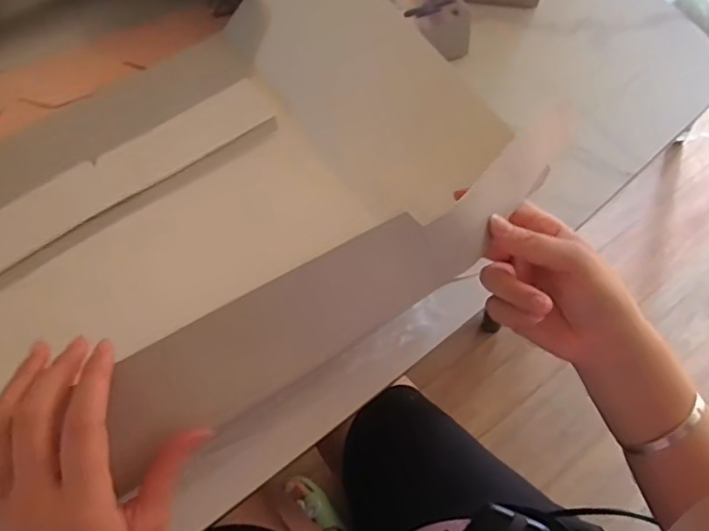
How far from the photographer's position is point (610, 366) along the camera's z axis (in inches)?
13.91

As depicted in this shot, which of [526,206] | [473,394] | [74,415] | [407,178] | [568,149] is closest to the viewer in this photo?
[74,415]

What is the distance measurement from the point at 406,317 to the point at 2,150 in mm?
366

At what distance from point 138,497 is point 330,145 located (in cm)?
29.4

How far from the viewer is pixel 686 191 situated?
1.30m

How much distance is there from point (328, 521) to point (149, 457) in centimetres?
75.5

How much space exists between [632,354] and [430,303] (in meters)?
0.14

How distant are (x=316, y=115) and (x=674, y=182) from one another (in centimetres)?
117.4

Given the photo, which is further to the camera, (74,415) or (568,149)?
(568,149)

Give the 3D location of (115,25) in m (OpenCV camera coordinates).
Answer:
(-0.239, -0.240, 0.541)

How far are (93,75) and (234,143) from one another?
0.16 m

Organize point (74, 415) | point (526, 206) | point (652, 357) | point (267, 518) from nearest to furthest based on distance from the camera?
point (74, 415), point (652, 357), point (526, 206), point (267, 518)

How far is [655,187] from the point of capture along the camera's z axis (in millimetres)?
1333

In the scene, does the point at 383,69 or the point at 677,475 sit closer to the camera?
the point at 677,475

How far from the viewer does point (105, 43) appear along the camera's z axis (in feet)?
1.73

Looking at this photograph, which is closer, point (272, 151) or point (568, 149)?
point (272, 151)

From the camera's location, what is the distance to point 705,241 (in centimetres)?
120.6

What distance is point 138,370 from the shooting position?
0.977 feet

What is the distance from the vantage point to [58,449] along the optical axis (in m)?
0.27

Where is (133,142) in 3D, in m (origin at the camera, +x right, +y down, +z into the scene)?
(-0.189, -0.106, 0.466)

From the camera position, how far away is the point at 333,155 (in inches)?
18.16

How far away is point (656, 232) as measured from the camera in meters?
1.23

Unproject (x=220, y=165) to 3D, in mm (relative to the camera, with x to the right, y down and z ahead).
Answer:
(-115, -86, 469)
